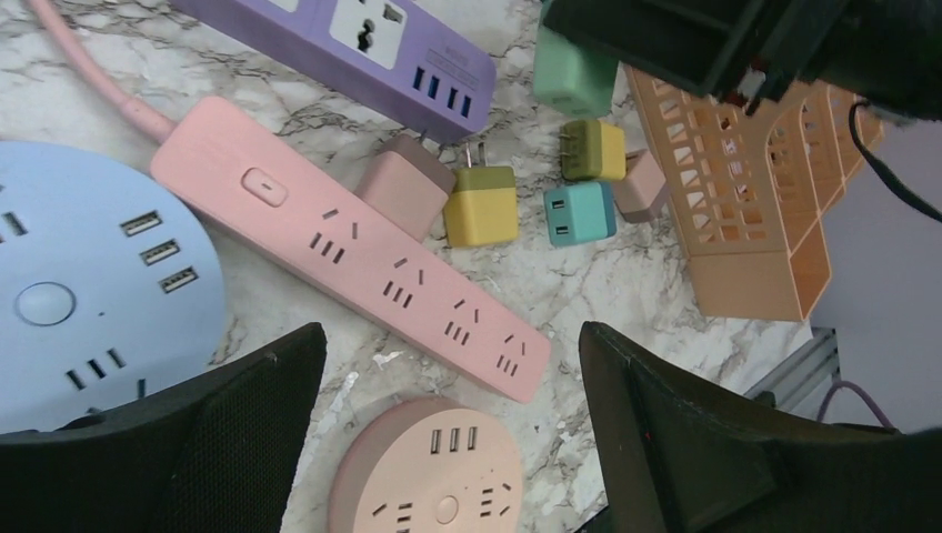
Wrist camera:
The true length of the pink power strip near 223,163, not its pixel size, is 227 mm.
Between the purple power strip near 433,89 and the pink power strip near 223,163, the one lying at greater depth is the purple power strip.
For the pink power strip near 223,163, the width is 44 mm.
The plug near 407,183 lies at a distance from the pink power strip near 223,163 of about 85 mm.
